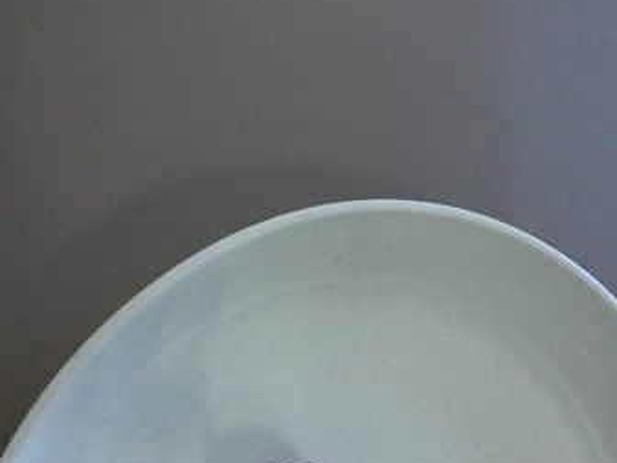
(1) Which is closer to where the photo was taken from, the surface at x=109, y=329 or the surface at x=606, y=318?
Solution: surface at x=109, y=329
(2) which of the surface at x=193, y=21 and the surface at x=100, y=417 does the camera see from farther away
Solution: surface at x=193, y=21
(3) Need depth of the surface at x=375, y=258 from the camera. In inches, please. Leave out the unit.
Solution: 8.6
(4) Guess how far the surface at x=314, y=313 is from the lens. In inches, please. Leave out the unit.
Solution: 8.6
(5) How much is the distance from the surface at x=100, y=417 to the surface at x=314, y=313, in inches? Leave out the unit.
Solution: 2.3
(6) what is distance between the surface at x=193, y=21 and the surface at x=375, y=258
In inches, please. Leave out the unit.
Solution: 3.1
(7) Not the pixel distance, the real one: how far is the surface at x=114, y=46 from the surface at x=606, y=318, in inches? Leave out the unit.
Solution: 5.9
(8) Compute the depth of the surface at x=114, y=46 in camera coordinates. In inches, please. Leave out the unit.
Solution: 8.6
